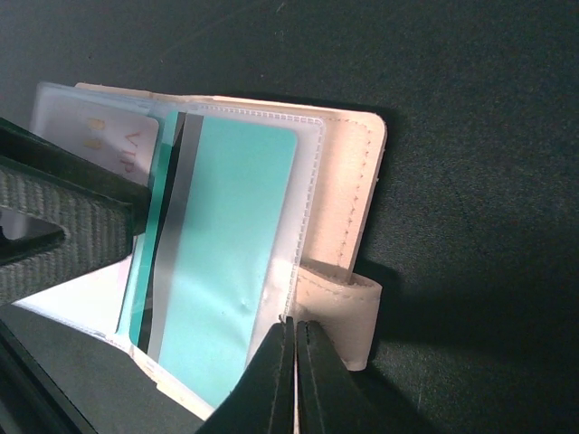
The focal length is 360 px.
Suppose a hand passes sideways just in front of the lens, blocking the teal credit card at pixel x=208, y=244 later than the white credit card at pixel x=113, y=137. From which side, right or left, did it enter?
(1) left (2) right
(1)
If this photo were mirrored horizontally, would the teal credit card at pixel x=208, y=244 appear to the left or right of the white credit card at pixel x=113, y=137?
(1) left (2) right
(1)
Which of the teal credit card at pixel x=208, y=244 or the white credit card at pixel x=113, y=137 would a wiper moving downward from the image's top border reach sooner?
(1) the white credit card (2) the teal credit card
(1)
